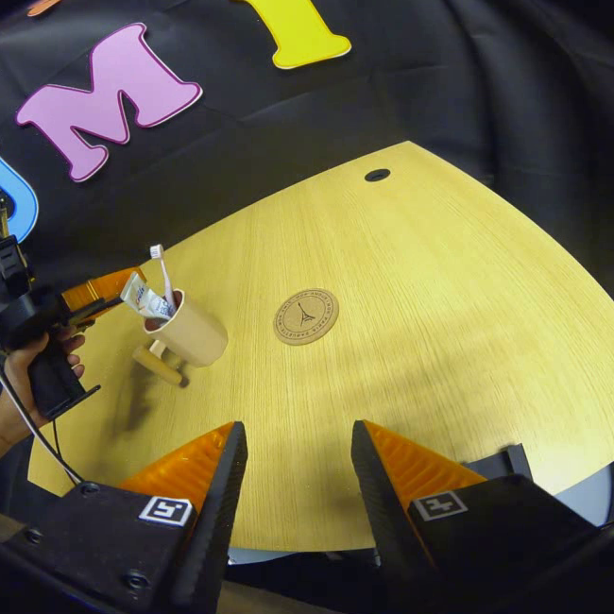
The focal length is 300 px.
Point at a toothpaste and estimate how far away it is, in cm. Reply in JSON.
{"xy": [144, 302], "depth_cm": 32.3}
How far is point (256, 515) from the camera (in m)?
0.204
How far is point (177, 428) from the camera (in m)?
0.332
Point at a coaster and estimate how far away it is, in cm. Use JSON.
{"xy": [304, 318], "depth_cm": 36.5}
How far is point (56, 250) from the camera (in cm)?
70.0
